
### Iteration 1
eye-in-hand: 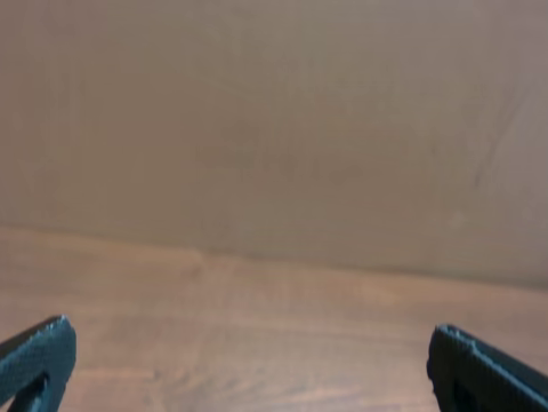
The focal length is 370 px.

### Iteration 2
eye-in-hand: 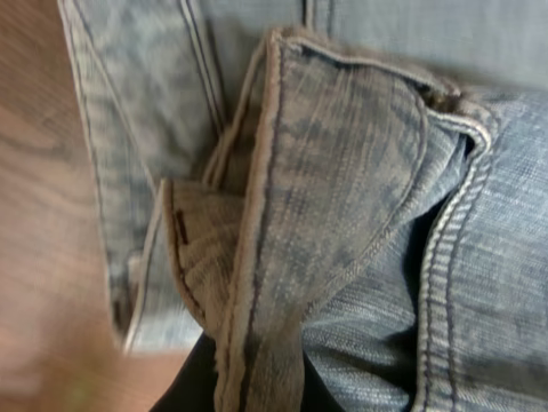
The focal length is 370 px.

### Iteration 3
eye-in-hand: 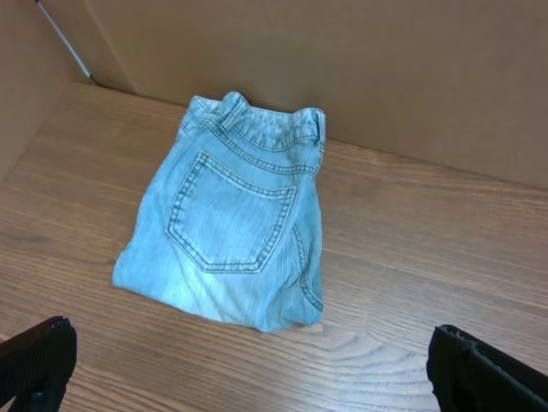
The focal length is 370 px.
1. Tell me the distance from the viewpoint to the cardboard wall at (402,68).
38.3 cm
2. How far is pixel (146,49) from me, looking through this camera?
46.5 cm
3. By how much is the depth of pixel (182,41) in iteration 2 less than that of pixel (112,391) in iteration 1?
26.4 cm
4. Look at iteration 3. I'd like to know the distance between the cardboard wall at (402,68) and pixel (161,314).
37.5 cm
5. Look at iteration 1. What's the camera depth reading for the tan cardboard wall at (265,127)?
53.3 cm
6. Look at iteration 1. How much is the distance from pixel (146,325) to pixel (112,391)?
10.1 cm
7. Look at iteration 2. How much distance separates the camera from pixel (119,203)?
17.1 cm
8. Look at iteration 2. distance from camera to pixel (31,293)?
19.1 cm
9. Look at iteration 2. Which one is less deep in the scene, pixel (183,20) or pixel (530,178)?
pixel (183,20)
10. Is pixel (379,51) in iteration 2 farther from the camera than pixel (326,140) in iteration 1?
nope
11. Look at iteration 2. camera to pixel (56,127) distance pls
15.7 cm
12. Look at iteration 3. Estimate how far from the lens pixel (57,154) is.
52.3 cm
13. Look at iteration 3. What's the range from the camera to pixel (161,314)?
42.6 cm
